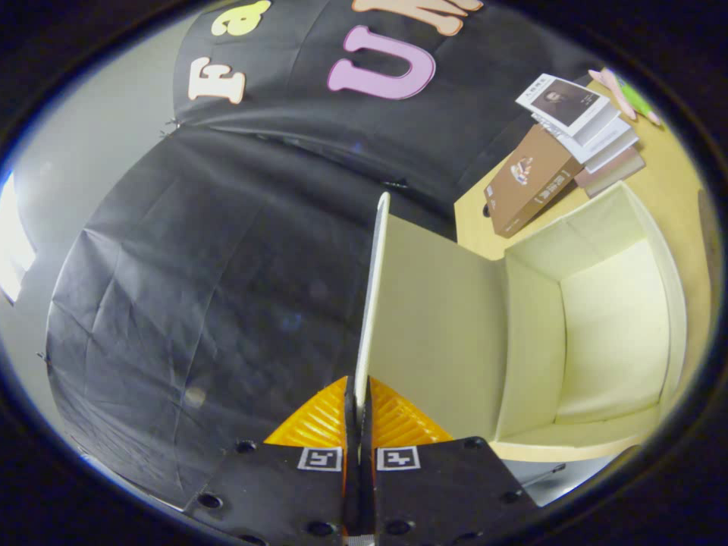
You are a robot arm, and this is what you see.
| estimated 3D distance, the surface at (171, 195) to the brown carton seen at (528, 183) | 40 inches |
| the brown carton seen at (528, 183) depth | 16 inches |
| the surface at (296, 349) distance from the surface at (202, 296) | 12 inches |
| the surface at (501, 379) or the surface at (171, 195) farther away | The surface at (171, 195) |
| the surface at (296, 349) range from camera | 23 inches |
